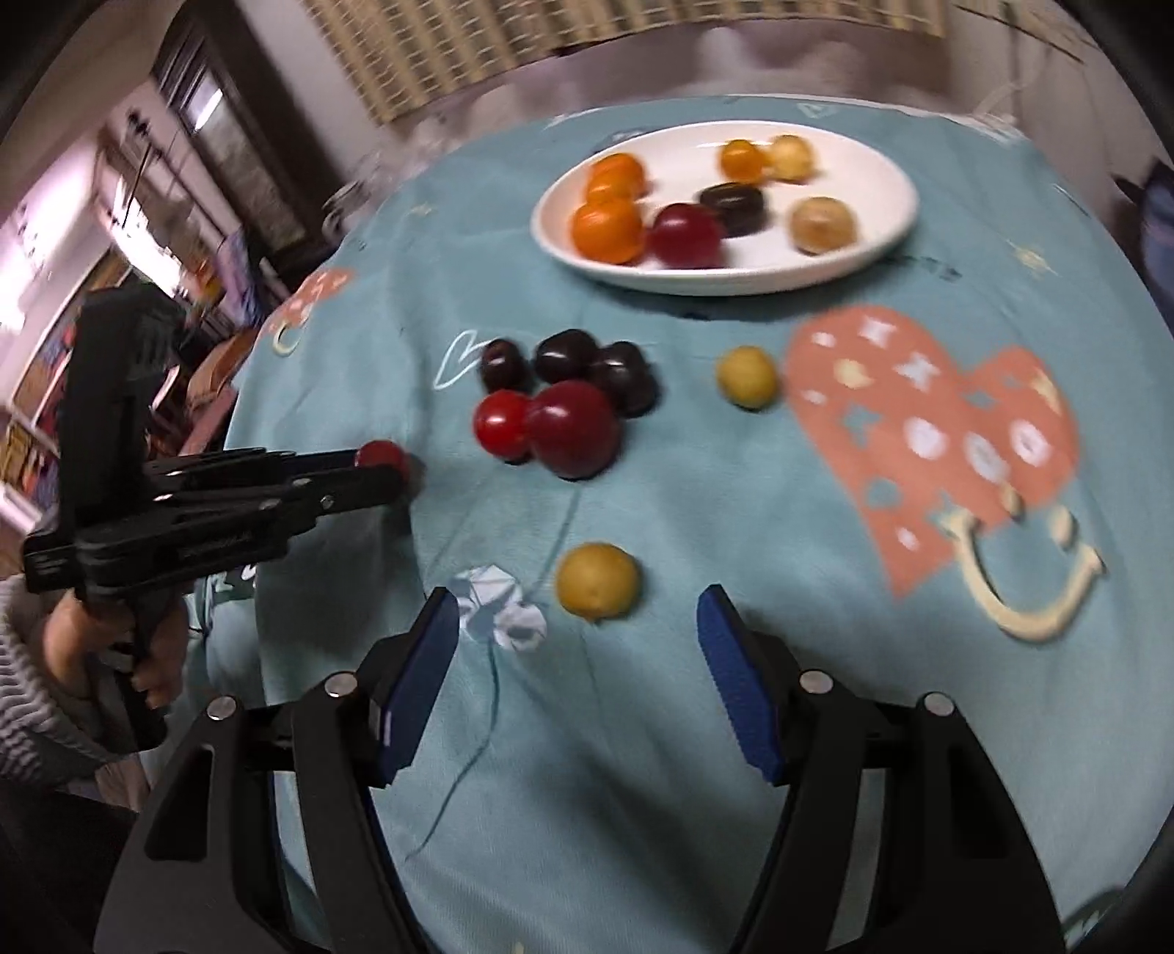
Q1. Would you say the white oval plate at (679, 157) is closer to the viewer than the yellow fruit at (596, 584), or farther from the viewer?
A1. Farther.

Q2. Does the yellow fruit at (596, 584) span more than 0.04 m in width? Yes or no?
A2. No.

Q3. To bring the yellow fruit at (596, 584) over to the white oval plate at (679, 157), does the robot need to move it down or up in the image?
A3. Up.

